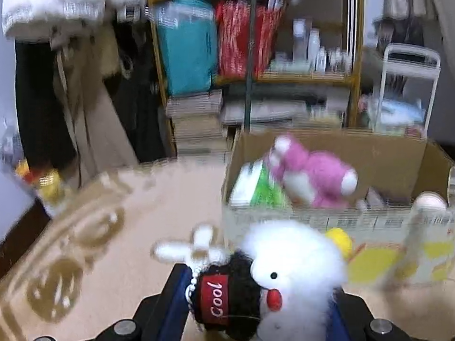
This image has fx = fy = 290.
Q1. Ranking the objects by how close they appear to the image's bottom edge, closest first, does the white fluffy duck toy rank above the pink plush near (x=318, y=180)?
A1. yes

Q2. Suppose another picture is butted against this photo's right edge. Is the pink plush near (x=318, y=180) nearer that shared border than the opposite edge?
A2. yes

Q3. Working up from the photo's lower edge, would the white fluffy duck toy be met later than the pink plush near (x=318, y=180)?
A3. no

